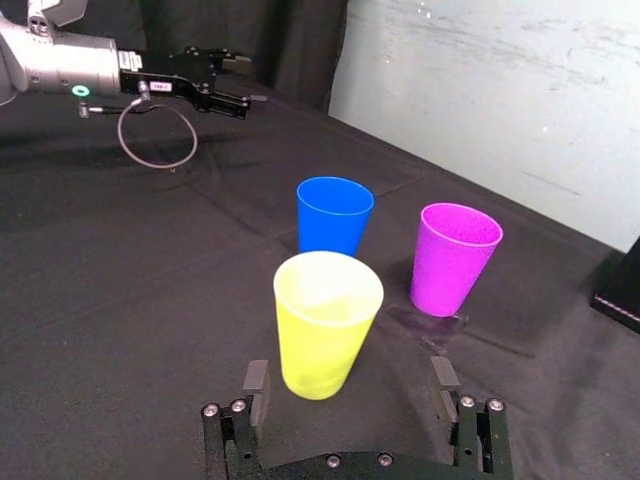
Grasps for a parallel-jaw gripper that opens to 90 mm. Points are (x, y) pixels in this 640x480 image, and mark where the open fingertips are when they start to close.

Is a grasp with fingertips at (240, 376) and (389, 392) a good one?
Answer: No

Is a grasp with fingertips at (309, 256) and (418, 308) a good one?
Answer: No

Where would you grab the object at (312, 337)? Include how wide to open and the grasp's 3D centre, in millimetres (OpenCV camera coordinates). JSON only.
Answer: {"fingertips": [[256, 308], [389, 334]], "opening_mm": 84, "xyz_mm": [-1, 47, 245]}

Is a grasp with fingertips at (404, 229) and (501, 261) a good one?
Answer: Yes

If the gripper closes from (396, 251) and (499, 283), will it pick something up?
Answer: Yes

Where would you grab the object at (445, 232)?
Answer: [[401, 234], [501, 271]]

